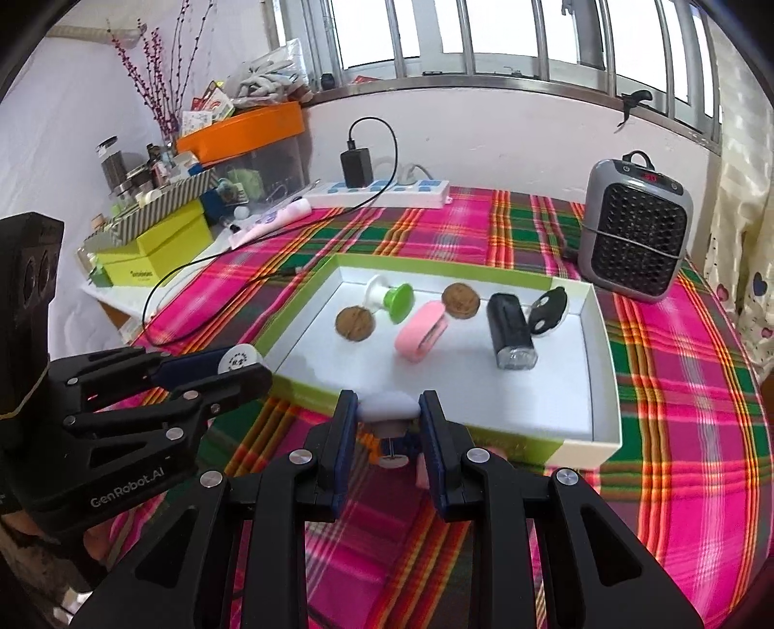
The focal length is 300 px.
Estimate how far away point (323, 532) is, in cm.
13.4
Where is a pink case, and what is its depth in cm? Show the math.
Pixel: (420, 333)
Opposite edges: (403, 356), (442, 303)
Size in pixels = sqrt((442 - 403)**2 + (356 - 303)**2) = 66 px
Real size ~ 4.9 cm
Depth = focal length * real size / size in pixels = 300 * 4.9 / 66 = 22.3 cm
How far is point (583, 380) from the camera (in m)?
0.18
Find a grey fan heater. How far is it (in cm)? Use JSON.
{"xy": [635, 256], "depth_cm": 19.9}
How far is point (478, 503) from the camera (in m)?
0.06
